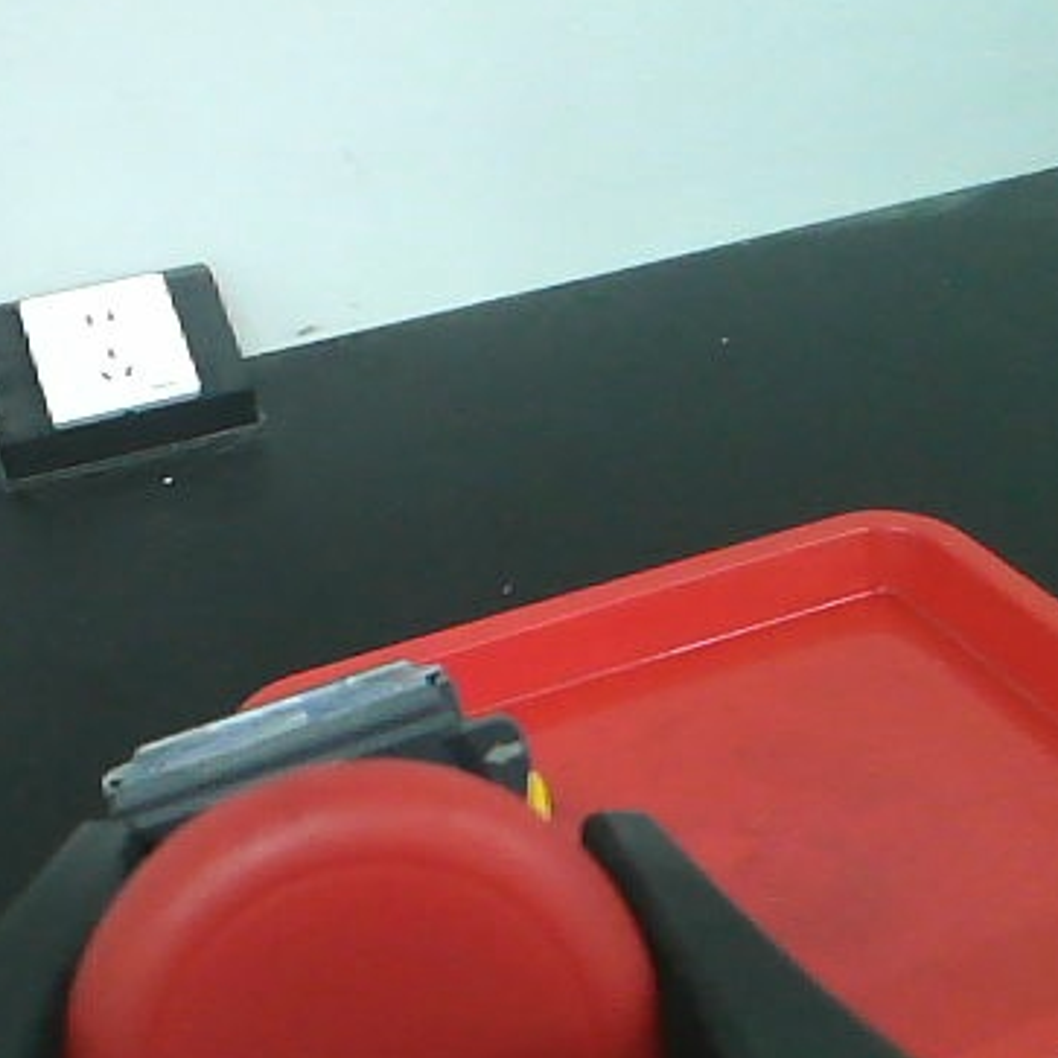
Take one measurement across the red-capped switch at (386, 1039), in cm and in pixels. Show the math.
Real span ≈ 3.8 cm
Opposite edges: (68, 1039), (657, 1039)
Apparent span = 657 − 68 = 589 px
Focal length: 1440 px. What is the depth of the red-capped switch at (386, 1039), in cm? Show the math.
Distance from the camera = focal length × real span / apparent span = 1440 × 3.8 / 589 = 9.3 cm
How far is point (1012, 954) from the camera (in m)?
0.473
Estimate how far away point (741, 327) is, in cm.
88.7
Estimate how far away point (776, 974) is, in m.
0.092
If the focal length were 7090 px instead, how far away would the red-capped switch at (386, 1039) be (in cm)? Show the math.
Distance from the camera = focal length × real span / apparent span = 7090 × 3.8 / 589 = 45.7 cm
